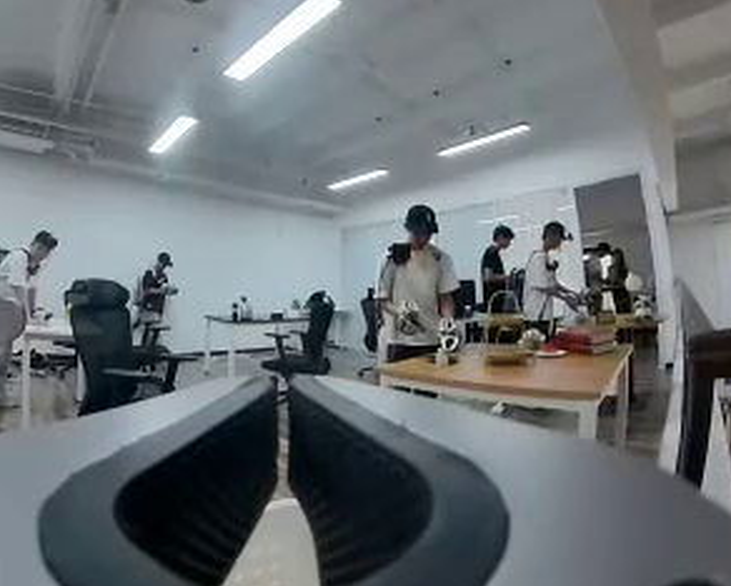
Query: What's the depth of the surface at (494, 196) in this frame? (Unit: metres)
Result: 5.72
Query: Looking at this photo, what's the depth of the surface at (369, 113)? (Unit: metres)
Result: 5.20
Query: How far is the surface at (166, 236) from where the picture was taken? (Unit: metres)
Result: 5.17
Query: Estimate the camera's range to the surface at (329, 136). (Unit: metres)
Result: 5.94
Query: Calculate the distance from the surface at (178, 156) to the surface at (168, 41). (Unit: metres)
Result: 2.27
